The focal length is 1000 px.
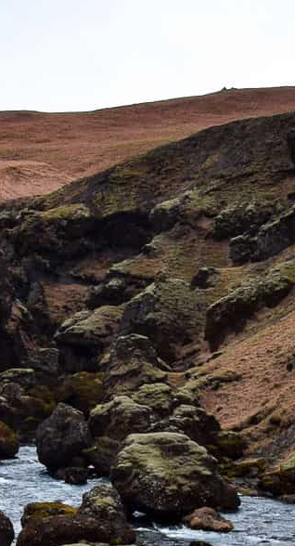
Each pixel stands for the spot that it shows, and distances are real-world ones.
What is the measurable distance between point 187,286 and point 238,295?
789cm

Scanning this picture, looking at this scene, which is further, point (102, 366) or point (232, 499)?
point (102, 366)

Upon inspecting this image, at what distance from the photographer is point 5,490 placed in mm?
40698

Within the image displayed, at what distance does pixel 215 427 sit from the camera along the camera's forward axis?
4868 cm

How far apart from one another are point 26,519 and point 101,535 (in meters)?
4.00

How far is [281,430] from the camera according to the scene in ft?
161

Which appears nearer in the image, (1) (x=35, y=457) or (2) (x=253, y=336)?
(1) (x=35, y=457)

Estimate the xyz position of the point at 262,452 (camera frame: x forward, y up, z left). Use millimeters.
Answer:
(48002, -8697, -5571)

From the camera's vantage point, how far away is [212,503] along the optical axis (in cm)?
3690

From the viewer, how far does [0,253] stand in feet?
249

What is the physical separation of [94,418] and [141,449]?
1134cm

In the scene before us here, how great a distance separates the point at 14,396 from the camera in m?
59.0

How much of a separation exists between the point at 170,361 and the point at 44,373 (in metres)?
8.63

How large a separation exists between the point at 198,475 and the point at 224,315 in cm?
3075

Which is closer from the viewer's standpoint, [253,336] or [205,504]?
[205,504]

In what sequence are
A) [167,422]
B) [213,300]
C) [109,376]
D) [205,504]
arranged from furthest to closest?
1. [213,300]
2. [109,376]
3. [167,422]
4. [205,504]

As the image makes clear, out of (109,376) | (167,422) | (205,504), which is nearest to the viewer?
(205,504)

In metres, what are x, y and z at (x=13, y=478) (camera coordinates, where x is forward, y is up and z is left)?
(43.89, -9.13, 5.98)

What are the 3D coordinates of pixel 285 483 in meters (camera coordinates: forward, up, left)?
(41.42, -8.81, -5.80)

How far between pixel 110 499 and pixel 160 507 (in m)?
3.69

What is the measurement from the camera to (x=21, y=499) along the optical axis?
127 feet

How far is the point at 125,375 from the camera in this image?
5887 centimetres

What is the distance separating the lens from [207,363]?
61956 millimetres
